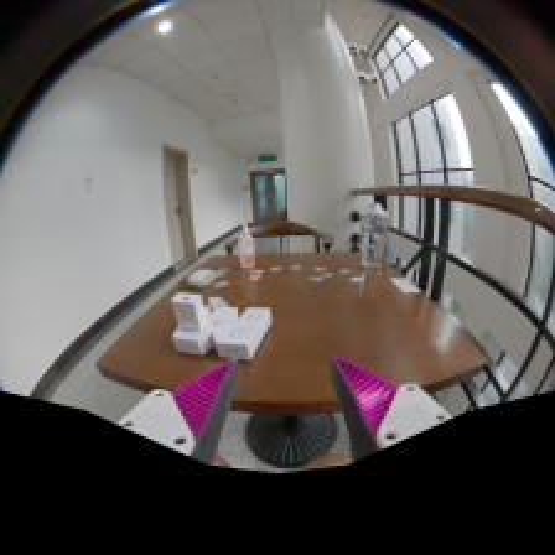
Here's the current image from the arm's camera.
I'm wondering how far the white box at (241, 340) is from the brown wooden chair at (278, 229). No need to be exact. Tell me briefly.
About 118 cm apart.
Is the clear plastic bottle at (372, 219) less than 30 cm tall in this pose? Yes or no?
yes
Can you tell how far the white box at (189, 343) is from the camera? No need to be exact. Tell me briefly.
Somewhere near 31 cm.
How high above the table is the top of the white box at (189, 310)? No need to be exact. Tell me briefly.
Its top is 9 cm up.
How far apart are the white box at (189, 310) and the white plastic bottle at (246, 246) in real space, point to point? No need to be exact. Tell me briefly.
roughly 41 cm
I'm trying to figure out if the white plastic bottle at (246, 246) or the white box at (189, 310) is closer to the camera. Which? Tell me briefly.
The white box is the nearer one.
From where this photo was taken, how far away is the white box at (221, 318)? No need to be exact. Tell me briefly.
The white box at (221, 318) sits about 36 cm away.
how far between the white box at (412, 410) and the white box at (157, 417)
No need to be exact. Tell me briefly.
~11 cm
